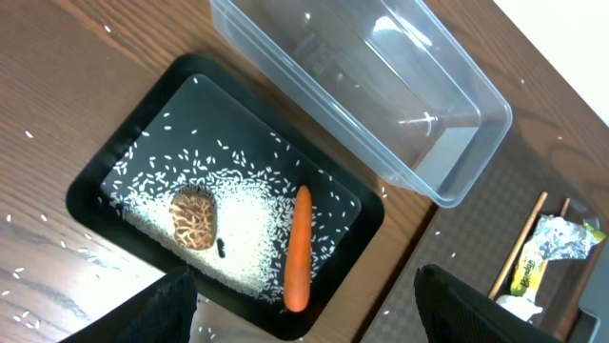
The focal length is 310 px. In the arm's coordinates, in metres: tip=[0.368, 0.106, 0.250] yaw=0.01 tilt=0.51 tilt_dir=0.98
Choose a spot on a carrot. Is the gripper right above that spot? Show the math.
Carrot: pixel (297, 284)
Spot straight below the gripper: (233, 193)
Offset right in the picture ≈ 0.067 m
Offset up in the picture ≈ -0.100 m
Picture right, in the arm's axes = (cos(yaw), sin(yaw)) = (cos(0.01), sin(0.01)) = (1.000, 0.010)
Picture up, in the arm's axes = (-sin(yaw), cos(yaw)) = (-0.010, 1.000)
Move = offset right * picture right + offset up * picture up = 0.067 * (1.000, 0.010) + (-0.100) * (-0.010, 1.000) = (0.068, -0.099) m
New position = tip + move = (0.368, 0.106) + (0.068, -0.099) = (0.436, 0.007) m
Length of the move = sqrt(0.068^2 + (-0.099)^2) = 0.120 m
Lined up (within 0.02 m)? 0.120 >= 0.02, so no
